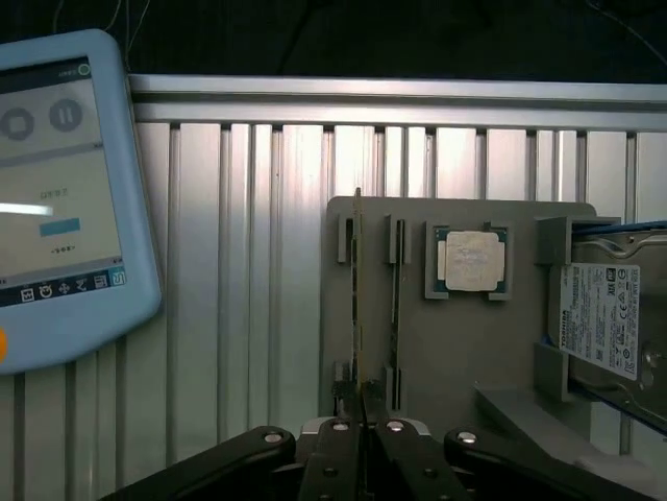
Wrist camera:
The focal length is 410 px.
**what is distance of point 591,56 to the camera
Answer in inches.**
It's 45.2 in away.

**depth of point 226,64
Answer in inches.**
Approximately 44.1 in.

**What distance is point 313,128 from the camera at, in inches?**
The camera is 12.6 in from point 313,128.

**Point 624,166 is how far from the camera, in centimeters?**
32.1 cm or so.

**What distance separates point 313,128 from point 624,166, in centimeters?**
It comes to 24.8 cm.

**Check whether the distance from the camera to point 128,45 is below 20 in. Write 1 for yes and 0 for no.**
0

